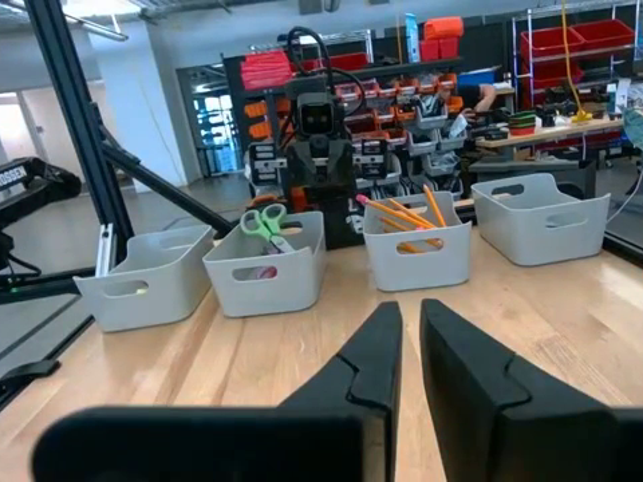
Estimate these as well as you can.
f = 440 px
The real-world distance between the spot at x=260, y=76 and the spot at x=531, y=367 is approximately 2.8 metres.
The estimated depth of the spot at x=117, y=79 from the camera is 4.8 metres.
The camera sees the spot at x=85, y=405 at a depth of 0.4 metres.
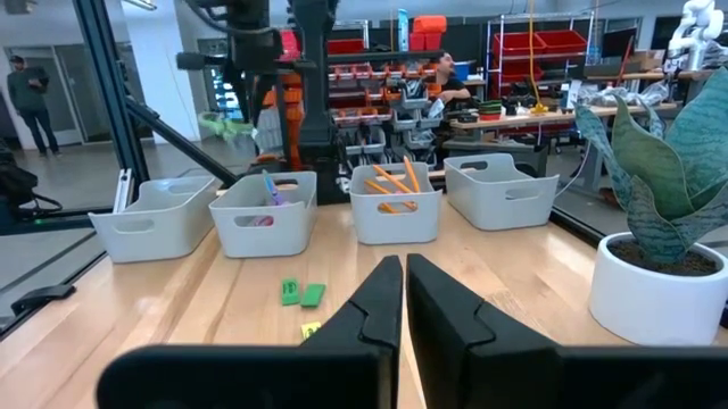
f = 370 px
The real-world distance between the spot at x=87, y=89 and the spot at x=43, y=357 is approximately 5.1 metres.
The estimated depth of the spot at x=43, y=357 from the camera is 0.4 metres.
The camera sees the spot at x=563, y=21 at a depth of 3.9 metres.
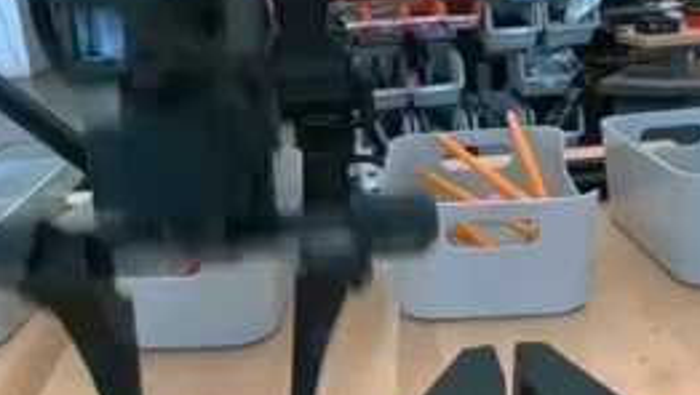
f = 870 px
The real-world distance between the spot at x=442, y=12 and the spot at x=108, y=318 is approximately 2.1 metres.
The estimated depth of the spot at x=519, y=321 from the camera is 0.5 metres.
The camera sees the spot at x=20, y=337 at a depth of 0.6 metres.
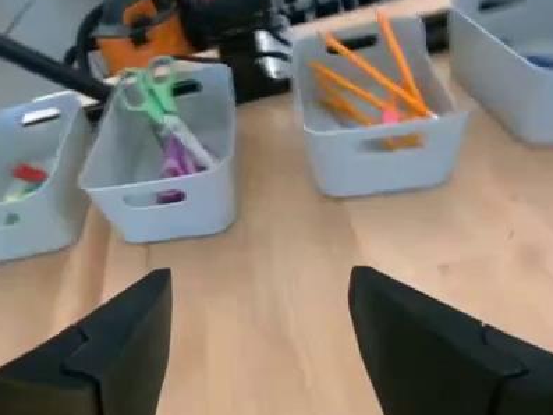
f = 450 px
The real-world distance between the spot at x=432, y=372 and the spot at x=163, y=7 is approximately 2.2 metres.
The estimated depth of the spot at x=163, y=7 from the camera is 2.0 metres.
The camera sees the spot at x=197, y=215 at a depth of 0.4 metres.
